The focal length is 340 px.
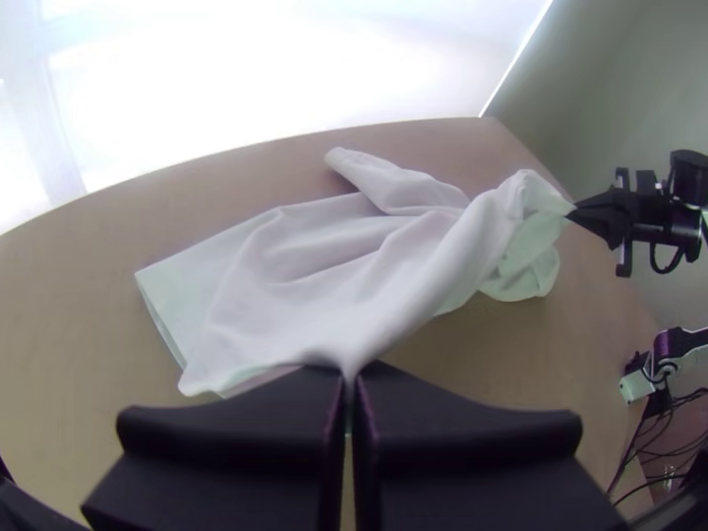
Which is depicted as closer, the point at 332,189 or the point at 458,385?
the point at 458,385

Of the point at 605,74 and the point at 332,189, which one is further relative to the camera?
the point at 605,74

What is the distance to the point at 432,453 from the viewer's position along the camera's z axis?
0.038 meters

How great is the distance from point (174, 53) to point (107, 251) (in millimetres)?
392

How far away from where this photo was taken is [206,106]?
1.975 ft

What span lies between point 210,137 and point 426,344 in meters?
0.625

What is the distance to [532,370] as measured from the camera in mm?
406

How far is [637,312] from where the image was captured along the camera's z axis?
57.1 cm

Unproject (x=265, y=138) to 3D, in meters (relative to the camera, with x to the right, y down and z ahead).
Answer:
(-0.212, -0.310, 0.764)

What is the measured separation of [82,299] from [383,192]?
401mm

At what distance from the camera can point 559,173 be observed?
1747mm

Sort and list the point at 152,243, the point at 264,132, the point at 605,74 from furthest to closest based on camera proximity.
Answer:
the point at 605,74 > the point at 264,132 > the point at 152,243

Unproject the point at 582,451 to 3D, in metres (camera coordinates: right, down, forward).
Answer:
(0.337, 0.270, 0.357)

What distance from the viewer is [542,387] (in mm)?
395

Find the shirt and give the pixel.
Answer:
(322,265)

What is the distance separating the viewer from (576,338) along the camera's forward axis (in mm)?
464

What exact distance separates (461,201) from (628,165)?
1.662 m

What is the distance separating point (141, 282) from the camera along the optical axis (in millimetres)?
320
